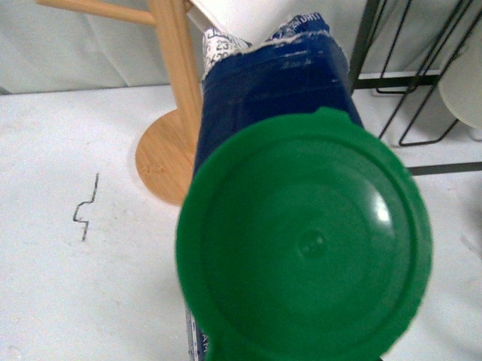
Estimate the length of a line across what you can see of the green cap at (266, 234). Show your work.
True span: about 5.2 cm
Endpoints: (177, 234), (430, 234)
Span in the image = 430 - 177 = 253 px
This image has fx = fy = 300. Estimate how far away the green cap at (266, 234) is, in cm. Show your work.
Distance = focal length * true span / span in the image = 300 * 5.2 / 253 = 6.2 cm
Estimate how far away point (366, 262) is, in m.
0.062
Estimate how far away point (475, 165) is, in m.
0.282
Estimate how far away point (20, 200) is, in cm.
28.2
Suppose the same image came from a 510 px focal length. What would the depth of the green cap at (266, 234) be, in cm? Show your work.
Distance = focal length * true span / span in the image = 510 * 5.2 / 253 = 10.5 cm
